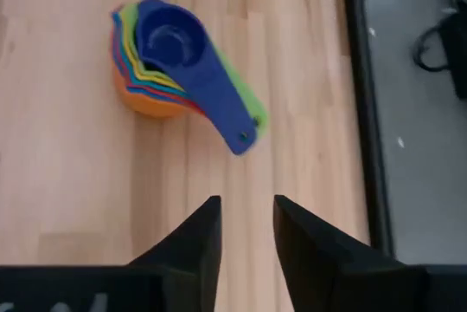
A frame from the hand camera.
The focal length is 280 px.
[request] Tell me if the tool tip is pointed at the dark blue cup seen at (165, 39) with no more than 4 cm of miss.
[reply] no
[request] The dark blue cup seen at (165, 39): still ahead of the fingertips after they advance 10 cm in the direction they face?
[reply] yes
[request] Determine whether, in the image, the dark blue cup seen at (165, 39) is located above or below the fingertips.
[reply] above
